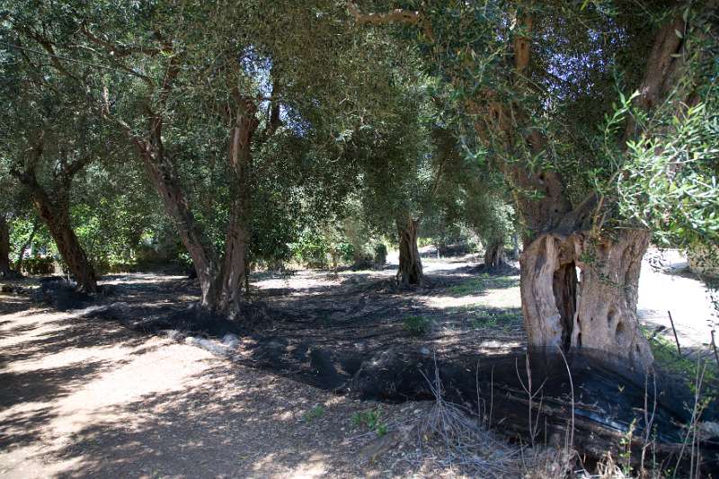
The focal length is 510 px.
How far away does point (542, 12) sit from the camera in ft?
15.0

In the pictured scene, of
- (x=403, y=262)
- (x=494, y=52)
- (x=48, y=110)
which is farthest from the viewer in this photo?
(x=403, y=262)

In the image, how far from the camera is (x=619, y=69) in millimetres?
5211

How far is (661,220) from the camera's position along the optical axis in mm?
3293

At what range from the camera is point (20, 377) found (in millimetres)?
7082

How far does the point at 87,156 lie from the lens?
12250 mm

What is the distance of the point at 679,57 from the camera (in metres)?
4.20

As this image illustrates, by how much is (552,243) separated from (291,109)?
5.30m

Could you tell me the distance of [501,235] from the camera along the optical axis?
65.1 ft

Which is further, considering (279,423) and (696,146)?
(279,423)

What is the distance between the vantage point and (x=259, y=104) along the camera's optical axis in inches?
350

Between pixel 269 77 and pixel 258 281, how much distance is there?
16004 millimetres

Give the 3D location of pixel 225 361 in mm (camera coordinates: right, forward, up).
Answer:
(-2043, 7754, -1859)

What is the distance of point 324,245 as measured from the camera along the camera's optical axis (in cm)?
2897

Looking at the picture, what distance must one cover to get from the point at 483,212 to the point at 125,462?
558 inches

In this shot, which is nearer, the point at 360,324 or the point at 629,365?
the point at 629,365

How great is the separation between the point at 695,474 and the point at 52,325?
1213cm

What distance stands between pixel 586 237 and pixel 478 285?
45.1ft

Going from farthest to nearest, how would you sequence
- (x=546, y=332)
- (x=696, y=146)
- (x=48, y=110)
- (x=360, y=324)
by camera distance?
1. (x=360, y=324)
2. (x=48, y=110)
3. (x=546, y=332)
4. (x=696, y=146)

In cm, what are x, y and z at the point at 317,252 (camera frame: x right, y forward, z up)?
(-249, 3039, -80)

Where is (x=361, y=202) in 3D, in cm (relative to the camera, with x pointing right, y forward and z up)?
(6, 1284, 93)

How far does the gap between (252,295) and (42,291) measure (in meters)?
6.24

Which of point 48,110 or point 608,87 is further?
point 48,110
